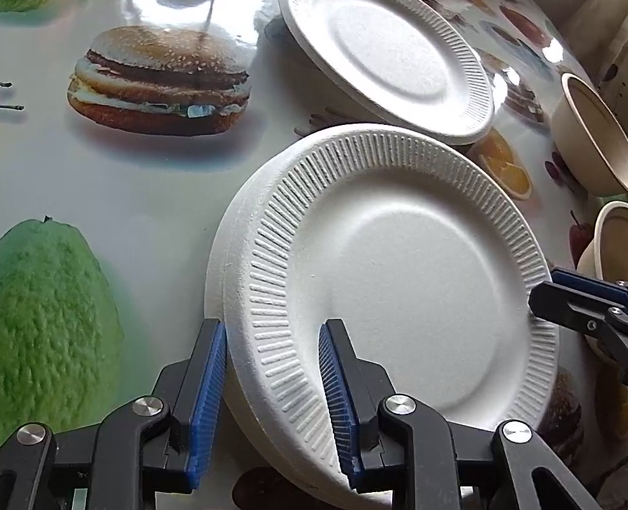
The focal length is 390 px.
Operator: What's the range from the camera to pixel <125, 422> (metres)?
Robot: 0.069
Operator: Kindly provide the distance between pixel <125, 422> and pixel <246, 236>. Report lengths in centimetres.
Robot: 7.9
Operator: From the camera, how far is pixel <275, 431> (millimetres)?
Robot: 114
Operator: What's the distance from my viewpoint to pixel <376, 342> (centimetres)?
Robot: 15.7
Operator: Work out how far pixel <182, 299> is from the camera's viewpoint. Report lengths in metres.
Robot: 0.141
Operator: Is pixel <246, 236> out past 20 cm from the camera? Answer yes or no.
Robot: No.
